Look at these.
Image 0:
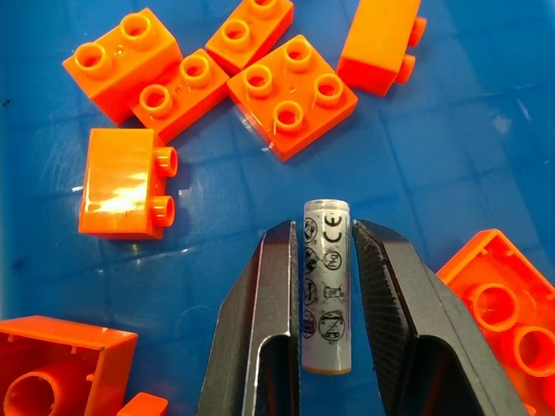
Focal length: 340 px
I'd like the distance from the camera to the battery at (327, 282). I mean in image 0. 9.9 centimetres
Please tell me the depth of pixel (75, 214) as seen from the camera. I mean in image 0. 11.8 centimetres
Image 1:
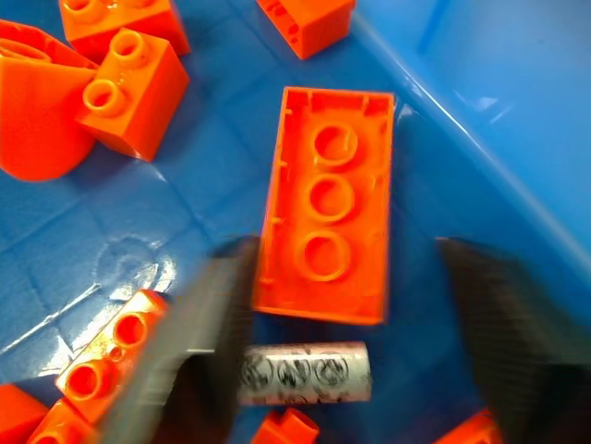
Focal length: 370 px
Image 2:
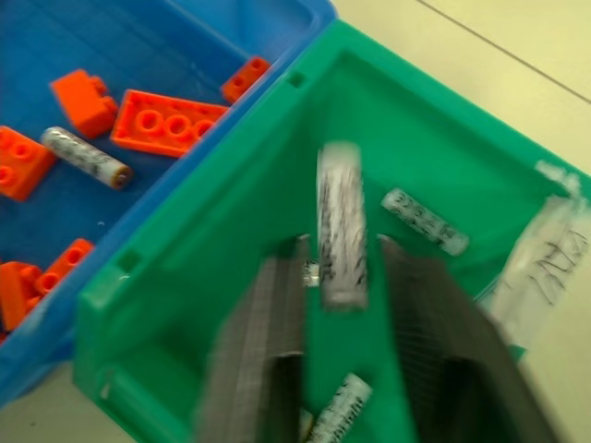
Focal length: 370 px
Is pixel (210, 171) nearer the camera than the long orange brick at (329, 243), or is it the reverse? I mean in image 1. the long orange brick at (329, 243)
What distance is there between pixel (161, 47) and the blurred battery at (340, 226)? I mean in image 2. 17.6 centimetres
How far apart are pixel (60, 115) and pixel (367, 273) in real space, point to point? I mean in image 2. 19.0 centimetres
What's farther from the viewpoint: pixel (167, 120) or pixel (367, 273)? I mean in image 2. pixel (167, 120)
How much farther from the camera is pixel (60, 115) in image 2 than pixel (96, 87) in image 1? 9.0 centimetres
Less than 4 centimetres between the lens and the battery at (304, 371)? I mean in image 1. no
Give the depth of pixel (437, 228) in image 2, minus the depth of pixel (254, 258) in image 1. 10.3 centimetres
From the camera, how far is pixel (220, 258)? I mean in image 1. 8.2 centimetres
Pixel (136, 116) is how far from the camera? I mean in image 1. 11.0 centimetres
